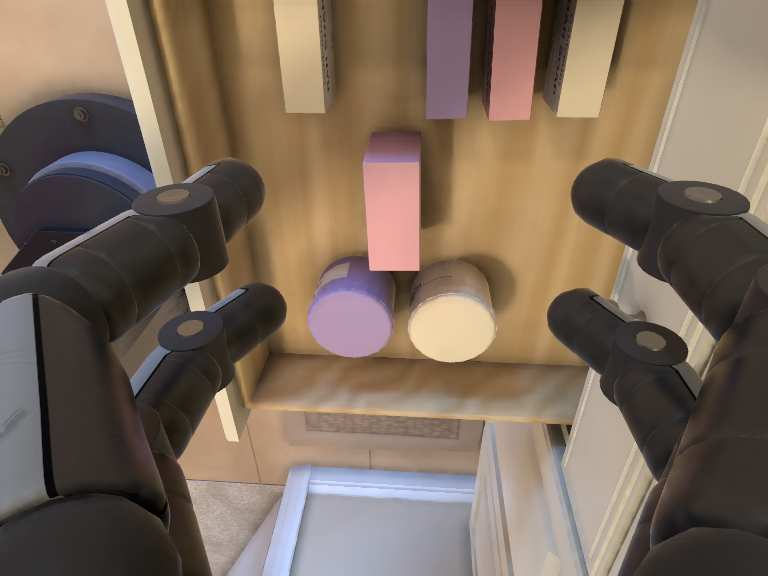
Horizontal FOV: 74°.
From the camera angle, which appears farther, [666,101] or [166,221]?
[666,101]

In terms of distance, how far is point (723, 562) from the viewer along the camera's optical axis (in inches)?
1.59

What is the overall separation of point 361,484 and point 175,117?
1233mm

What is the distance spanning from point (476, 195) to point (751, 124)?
0.268m

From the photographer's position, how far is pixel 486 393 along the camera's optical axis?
566 mm

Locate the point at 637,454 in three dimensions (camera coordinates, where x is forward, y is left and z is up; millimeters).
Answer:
(344, -172, -113)

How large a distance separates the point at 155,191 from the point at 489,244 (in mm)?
442

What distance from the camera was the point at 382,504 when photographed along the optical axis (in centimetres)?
137.2

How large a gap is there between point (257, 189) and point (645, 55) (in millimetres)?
413

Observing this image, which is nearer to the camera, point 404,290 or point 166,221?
point 166,221

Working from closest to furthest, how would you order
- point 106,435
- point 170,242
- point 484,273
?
1. point 106,435
2. point 170,242
3. point 484,273

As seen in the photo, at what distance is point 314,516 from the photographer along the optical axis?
1.344 m

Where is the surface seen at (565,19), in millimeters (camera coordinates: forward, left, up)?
(372, -133, 197)

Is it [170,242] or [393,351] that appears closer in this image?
[170,242]

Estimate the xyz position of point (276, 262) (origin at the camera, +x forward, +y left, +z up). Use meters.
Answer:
(0.551, 0.117, 0.028)

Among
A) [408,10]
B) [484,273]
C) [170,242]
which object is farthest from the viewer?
[484,273]

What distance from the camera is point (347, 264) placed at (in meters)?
0.521

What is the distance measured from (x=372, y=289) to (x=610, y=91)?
0.888 feet

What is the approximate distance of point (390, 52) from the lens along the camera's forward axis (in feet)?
1.395

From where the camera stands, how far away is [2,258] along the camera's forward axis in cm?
112.2

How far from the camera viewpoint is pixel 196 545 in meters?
0.085

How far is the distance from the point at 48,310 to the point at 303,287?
499 millimetres

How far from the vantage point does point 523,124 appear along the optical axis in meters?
0.450
